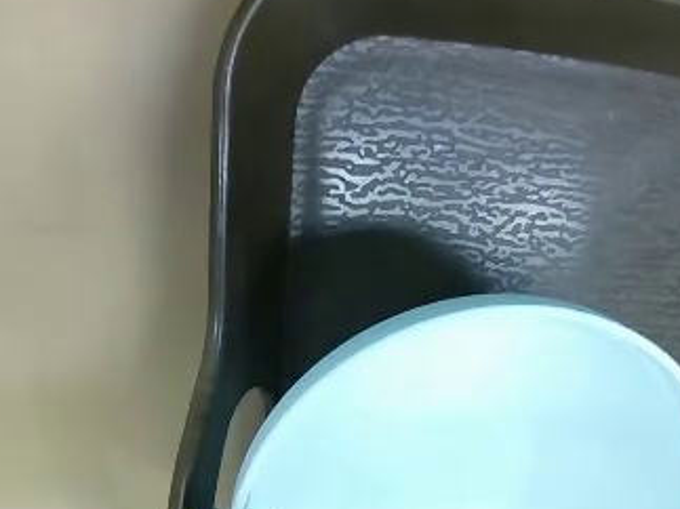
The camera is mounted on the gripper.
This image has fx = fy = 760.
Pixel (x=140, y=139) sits 7 inches from the camera.
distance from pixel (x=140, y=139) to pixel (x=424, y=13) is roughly 3 inches
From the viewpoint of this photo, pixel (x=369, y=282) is 7 inches away.
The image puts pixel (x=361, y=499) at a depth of 7 inches.
